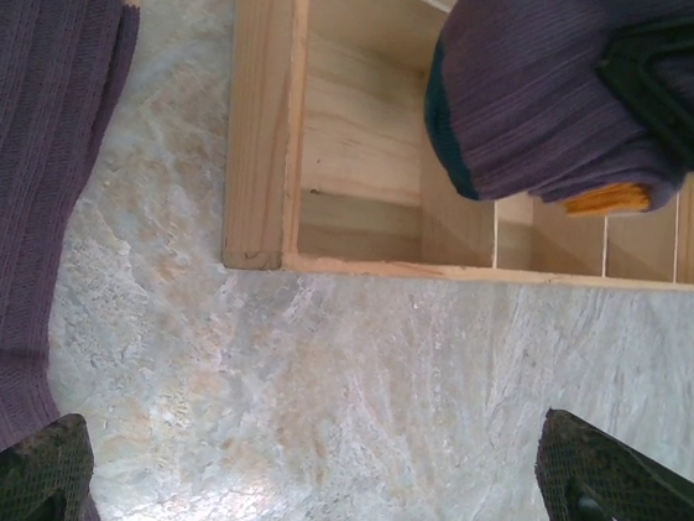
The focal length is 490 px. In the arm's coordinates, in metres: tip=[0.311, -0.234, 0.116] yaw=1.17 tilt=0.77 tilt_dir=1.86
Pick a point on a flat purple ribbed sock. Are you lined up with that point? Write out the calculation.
Flat purple ribbed sock: pixel (1, 220)
Spot straight below the gripper: (142, 354)
Offset right in the picture ≈ -0.046 m
Offset up in the picture ≈ 0.048 m
Picture right, in the arm's axes = (cos(yaw), sin(yaw)) = (cos(1.17), sin(1.17)) = (0.390, 0.921)
Picture up, in the arm's axes = (-sin(yaw), cos(yaw)) = (-0.921, 0.390)
Move = offset right × picture right + offset up × picture up = -0.046 × (0.390, 0.921) + 0.048 × (-0.921, 0.390) = (-0.062, -0.024) m
Goal = tip + move = (0.311, -0.234) + (-0.062, -0.024) = (0.249, -0.258) m
Length of the move = √((-0.062)² + (-0.024)²) = 0.066 m
Lined up (within 0.02 m)? 0.066 ≥ 0.02, so no
